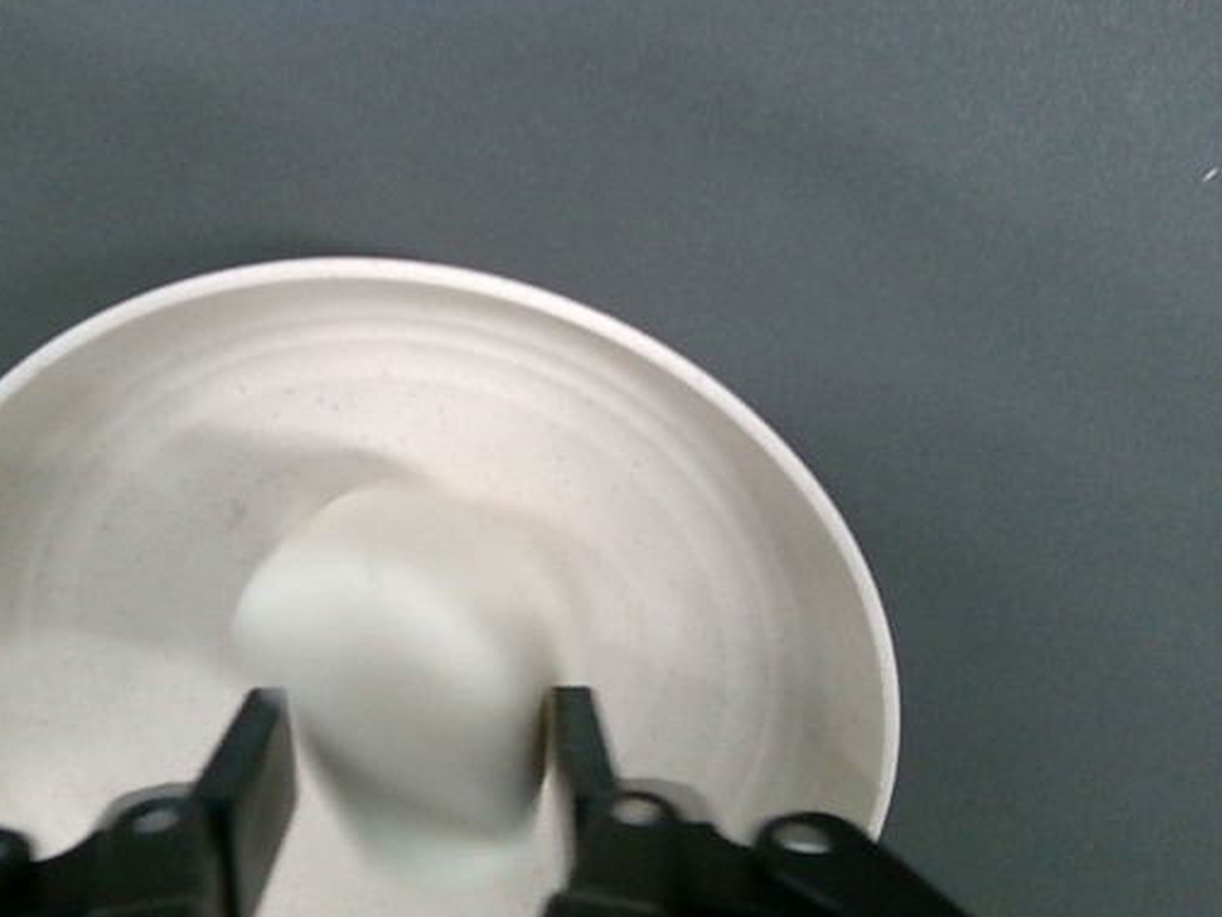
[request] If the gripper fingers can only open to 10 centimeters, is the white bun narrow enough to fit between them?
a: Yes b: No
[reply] a
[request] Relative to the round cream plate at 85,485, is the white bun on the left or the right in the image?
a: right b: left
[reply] a
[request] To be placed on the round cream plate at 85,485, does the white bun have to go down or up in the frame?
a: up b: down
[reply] a
